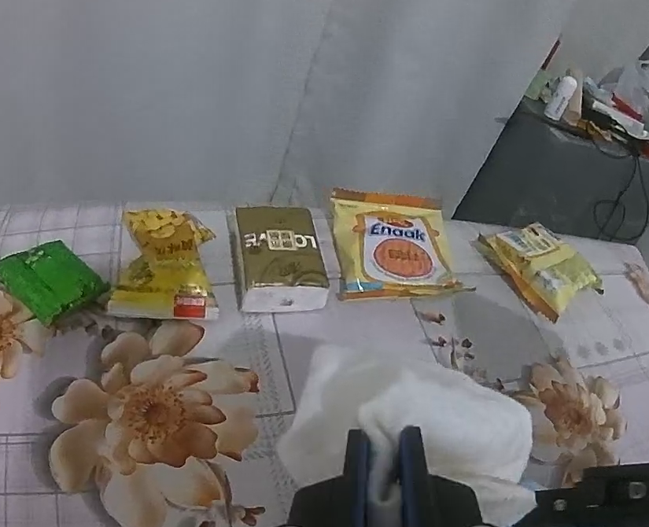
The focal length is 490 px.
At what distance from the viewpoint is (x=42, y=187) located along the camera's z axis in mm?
848

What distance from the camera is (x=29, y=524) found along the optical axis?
0.181 m

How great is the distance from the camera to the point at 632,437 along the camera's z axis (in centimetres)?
29.3

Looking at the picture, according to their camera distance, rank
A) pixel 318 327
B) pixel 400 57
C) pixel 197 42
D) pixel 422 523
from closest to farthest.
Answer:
1. pixel 422 523
2. pixel 318 327
3. pixel 197 42
4. pixel 400 57

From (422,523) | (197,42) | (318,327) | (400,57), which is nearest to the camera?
(422,523)

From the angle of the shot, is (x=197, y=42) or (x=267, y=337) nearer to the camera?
(x=267, y=337)

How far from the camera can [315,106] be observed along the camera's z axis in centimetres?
90.0

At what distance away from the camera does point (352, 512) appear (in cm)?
8.1

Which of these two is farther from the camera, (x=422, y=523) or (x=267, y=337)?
(x=267, y=337)

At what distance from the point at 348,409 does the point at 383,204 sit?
0.268 metres

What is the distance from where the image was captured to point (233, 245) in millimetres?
343

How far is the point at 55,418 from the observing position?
22.5 cm

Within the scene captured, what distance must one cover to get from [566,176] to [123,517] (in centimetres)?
103.2

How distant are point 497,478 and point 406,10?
0.834 meters

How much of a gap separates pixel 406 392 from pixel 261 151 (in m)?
0.872

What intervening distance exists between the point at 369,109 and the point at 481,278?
623 millimetres

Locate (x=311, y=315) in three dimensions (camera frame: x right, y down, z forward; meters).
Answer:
(-0.008, 0.034, 0.315)

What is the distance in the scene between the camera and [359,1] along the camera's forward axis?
0.760 meters

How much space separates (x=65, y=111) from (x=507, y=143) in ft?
2.964

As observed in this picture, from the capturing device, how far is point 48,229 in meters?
0.319

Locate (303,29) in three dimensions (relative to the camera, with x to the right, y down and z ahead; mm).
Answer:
(-45, -412, 781)

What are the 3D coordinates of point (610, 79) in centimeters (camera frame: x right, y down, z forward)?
(77.8, -55.0, 112.7)
